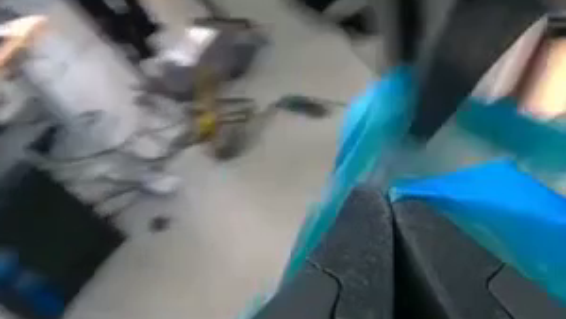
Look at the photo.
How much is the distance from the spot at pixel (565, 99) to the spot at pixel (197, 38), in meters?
Approx. 2.720 meters

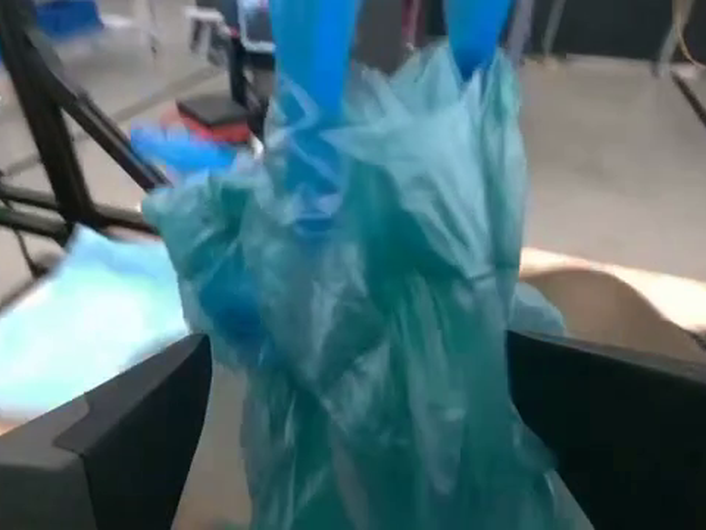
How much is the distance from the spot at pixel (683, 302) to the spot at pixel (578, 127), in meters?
Approx. 2.807 meters

